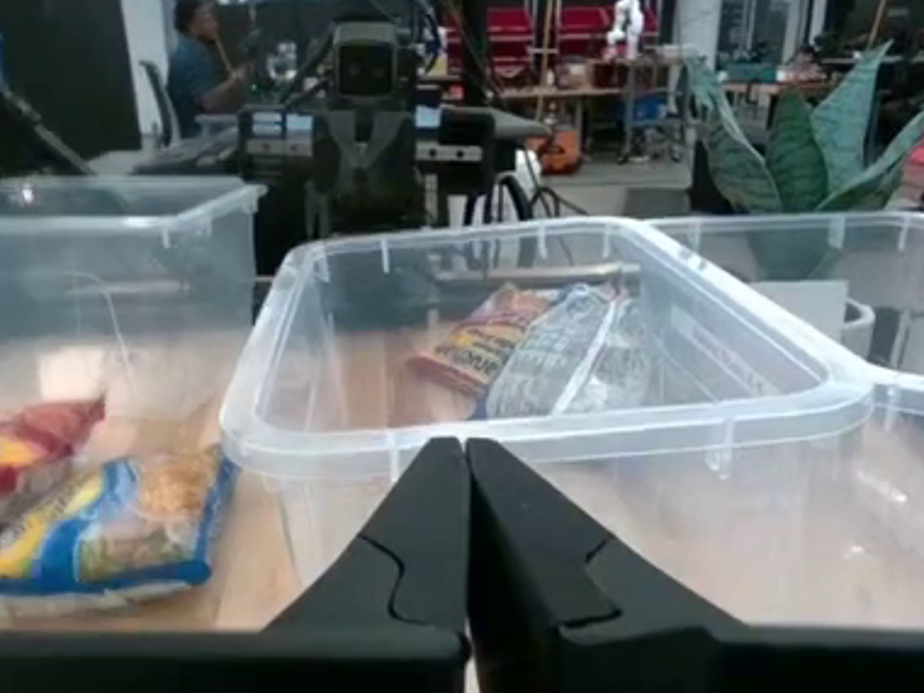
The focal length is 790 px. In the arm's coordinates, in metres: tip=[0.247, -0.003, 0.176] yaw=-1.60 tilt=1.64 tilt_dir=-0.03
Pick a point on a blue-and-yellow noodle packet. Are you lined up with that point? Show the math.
Blue-and-yellow noodle packet: pixel (105, 550)
Where the gripper would land, going straight down: below the picture
Error right in the picture: about -0.144 m
Error up in the picture: about 0.214 m
Picture right, in the arm's axes = (cos(yaw), sin(yaw)) = (cos(-1.60), sin(-1.60)) = (-0.029, -1.000)
Picture up, in the arm's axes = (-sin(yaw), cos(yaw)) = (1.000, -0.029)
Move = error right * picture right + error up * picture up = -0.144 * (-0.029, -1.000) + 0.214 * (1.000, -0.029) = (0.218, 0.138) m
Goal = tip + move = (0.247, -0.003) + (0.218, 0.138) = (0.465, 0.135) m
Length of the move = sqrt(0.218^2 + 0.138^2) = 0.258 m
Lined up (within 0.02 m)? 0.258 >= 0.02, so no
